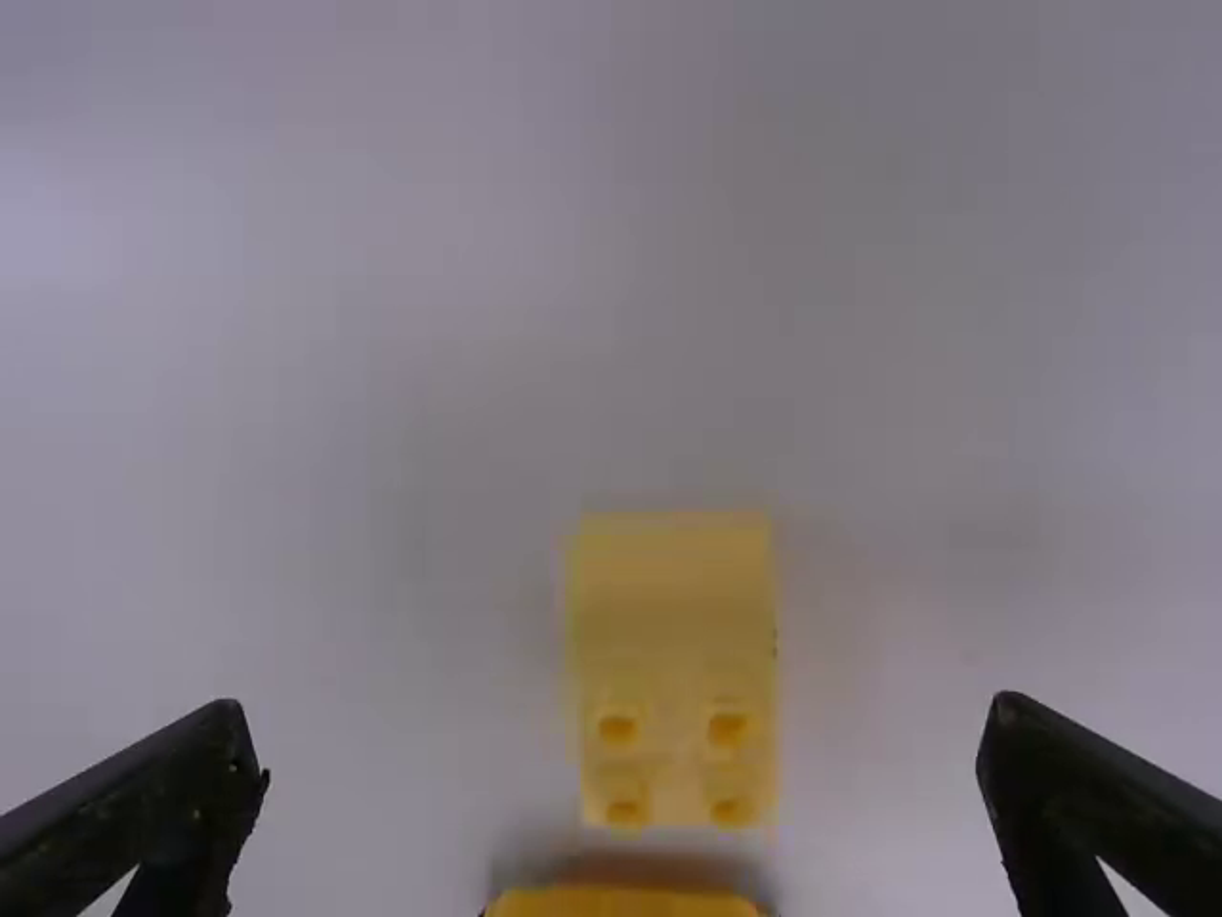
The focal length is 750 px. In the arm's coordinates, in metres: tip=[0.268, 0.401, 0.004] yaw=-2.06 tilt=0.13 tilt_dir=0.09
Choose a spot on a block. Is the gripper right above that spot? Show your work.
Block: pixel (669, 591)
Spot straight below the gripper: (626, 665)
Gap right in the image ≈ 0.006 m
Gap up in the image ≈ 0.010 m
Image right, in the arm's axes = (cos(yaw), sin(yaw)) = (cos(-2.06), sin(-2.06)) = (-0.470, -0.883)
Image up, in the arm's axes = (-sin(yaw), cos(yaw)) = (0.883, -0.470)
Move = gap right × image right + gap up × image up = 0.006 × (-0.470, -0.883) + 0.010 × (0.883, -0.470) = (0.006, -0.010) m
New position = tip + move = (0.268, 0.401) + (0.006, -0.010) = (0.274, 0.391) m
Distance to move = √(0.006² + (-0.010)²) = 0.012 m
Lined up (within 0.02 m)? 0.012 < 0.02, so yes
